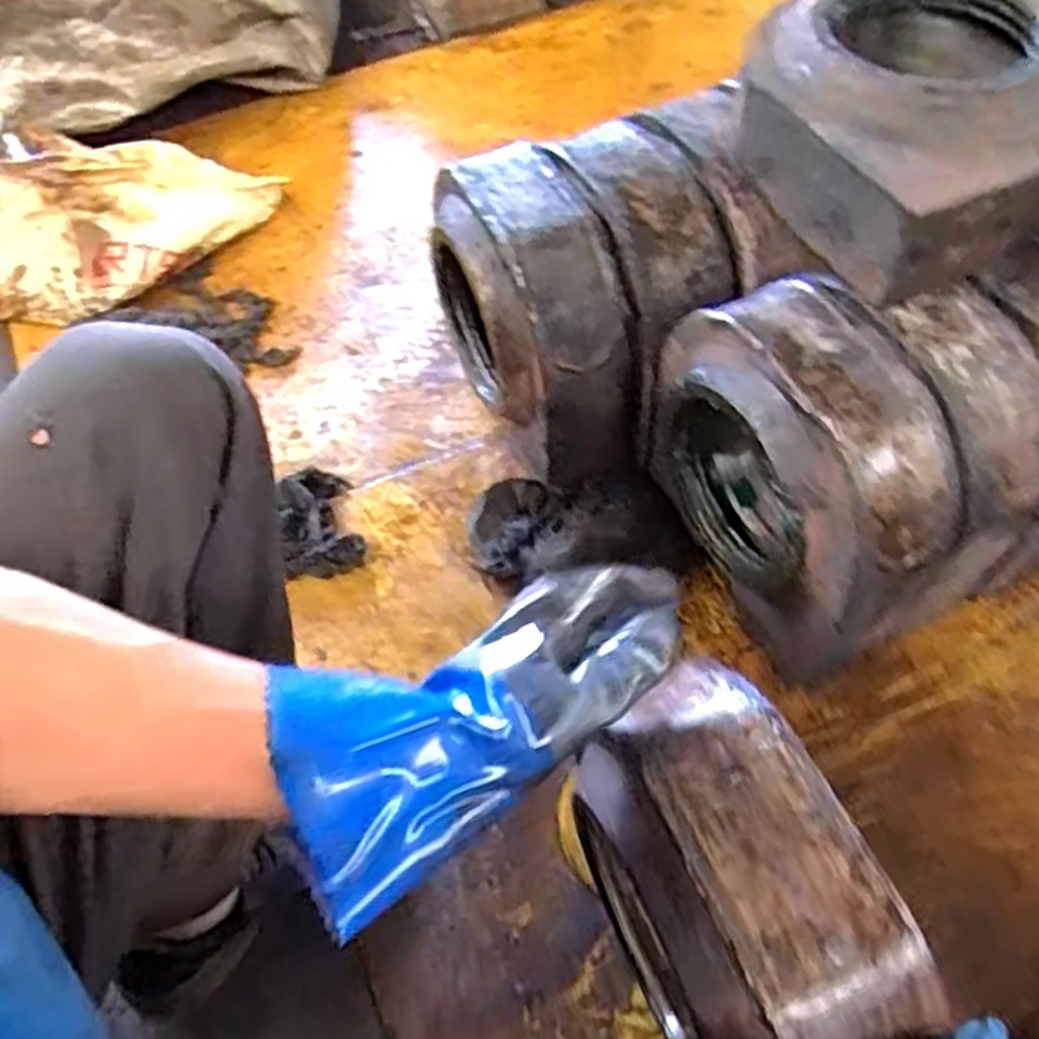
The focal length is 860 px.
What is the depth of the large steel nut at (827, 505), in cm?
77.0
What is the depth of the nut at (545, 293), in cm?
89.0
